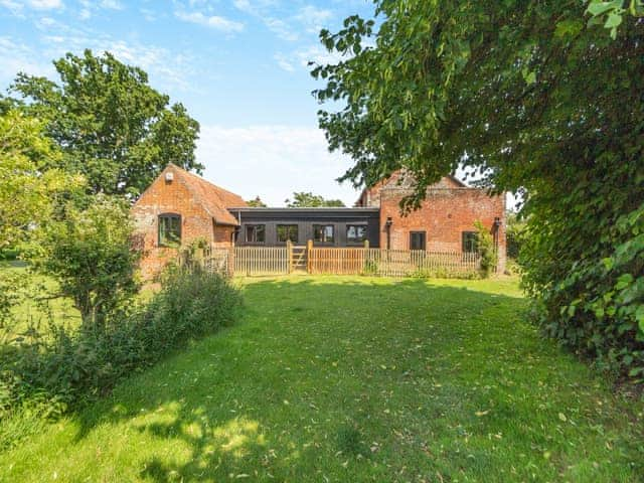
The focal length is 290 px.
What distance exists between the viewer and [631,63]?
9.53ft

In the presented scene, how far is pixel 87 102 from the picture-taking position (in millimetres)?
24625

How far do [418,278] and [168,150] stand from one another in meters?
26.6

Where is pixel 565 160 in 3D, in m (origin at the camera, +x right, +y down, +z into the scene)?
(3.29, -1.10, 3.90)

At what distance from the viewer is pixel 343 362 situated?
423 centimetres

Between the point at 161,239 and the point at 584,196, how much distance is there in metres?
16.2

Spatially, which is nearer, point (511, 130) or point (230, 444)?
point (230, 444)

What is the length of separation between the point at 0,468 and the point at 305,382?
268 cm

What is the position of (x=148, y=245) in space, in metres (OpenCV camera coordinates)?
(-9.00, 0.18, 14.95)

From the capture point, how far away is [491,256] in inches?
515

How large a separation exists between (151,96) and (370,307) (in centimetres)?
2996

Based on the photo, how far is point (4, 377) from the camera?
2703 mm

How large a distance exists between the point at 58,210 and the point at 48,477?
4.19 metres

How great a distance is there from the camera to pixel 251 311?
7004mm

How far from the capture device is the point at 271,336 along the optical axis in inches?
207

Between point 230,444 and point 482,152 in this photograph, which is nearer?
point 230,444

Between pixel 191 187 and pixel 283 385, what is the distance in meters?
13.8

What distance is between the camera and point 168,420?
114 inches

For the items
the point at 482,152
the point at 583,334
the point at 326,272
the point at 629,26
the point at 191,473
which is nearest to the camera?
the point at 191,473

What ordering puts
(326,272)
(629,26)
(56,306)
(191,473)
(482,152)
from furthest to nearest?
(326,272) > (56,306) > (482,152) > (629,26) > (191,473)

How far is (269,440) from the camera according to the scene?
2652mm

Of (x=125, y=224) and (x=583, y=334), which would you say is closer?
(x=583, y=334)

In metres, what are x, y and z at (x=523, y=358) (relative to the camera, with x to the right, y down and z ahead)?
(2.88, 1.67, 4.11)
